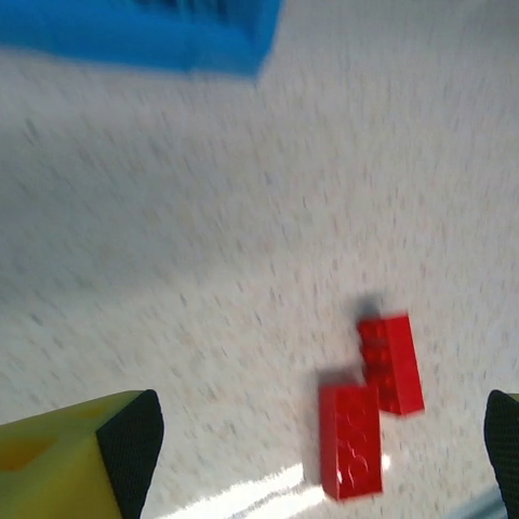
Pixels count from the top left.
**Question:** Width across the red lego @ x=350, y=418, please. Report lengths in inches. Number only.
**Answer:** 1.4

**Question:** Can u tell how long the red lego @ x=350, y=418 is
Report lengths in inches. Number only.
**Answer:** 2.5

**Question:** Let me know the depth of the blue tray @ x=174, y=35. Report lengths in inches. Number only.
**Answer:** 8.5

